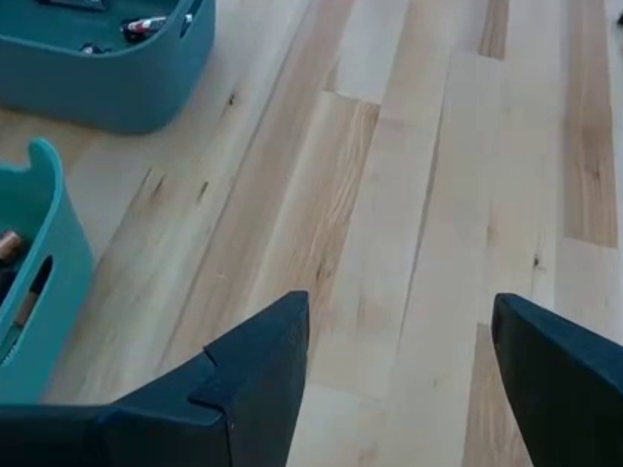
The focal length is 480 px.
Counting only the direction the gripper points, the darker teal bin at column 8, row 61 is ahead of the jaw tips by 0.173 metres.
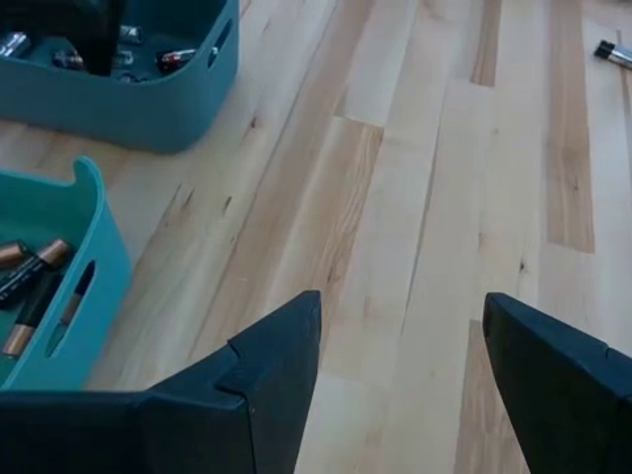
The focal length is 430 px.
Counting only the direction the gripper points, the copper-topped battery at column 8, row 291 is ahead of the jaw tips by 0.119 metres.
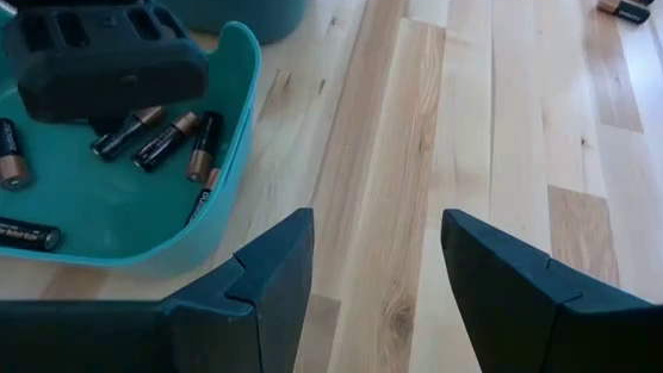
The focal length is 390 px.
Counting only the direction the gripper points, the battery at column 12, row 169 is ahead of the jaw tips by 0.111 metres.
